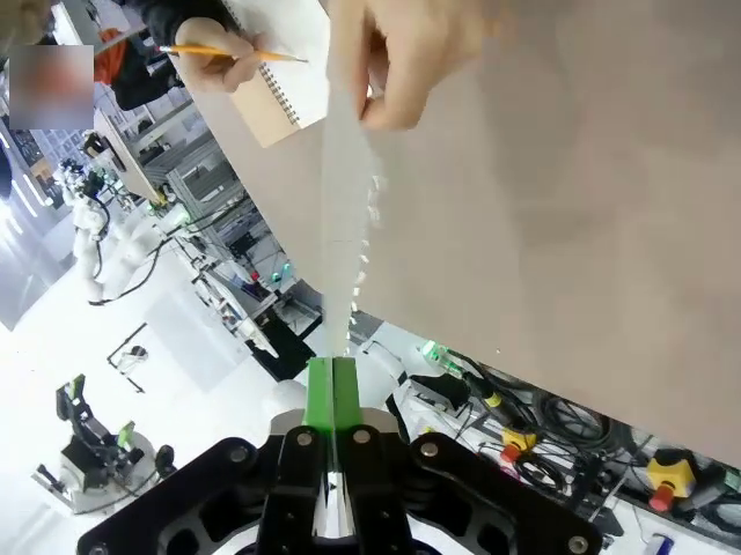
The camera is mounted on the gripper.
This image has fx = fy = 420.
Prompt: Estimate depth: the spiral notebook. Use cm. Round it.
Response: About 44 centimeters.

